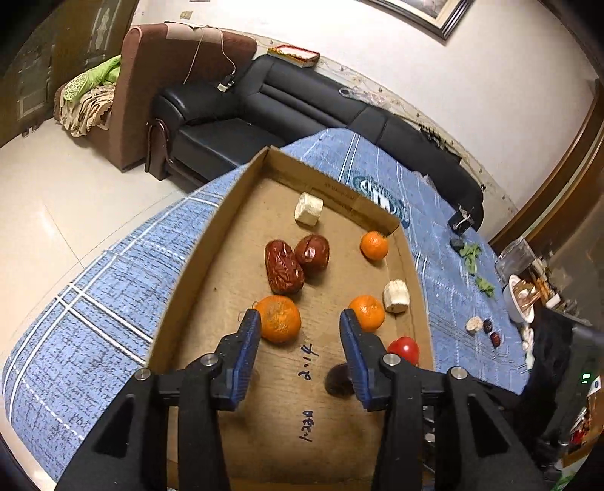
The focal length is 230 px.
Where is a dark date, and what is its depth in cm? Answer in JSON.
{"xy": [284, 271], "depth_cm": 16.4}
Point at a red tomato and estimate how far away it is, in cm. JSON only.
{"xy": [406, 346], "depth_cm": 17.6}
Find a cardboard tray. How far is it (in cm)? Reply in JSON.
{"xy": [223, 278], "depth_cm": 16.5}
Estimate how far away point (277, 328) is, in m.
0.14
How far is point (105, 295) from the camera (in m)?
0.11
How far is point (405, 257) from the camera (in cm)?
26.4
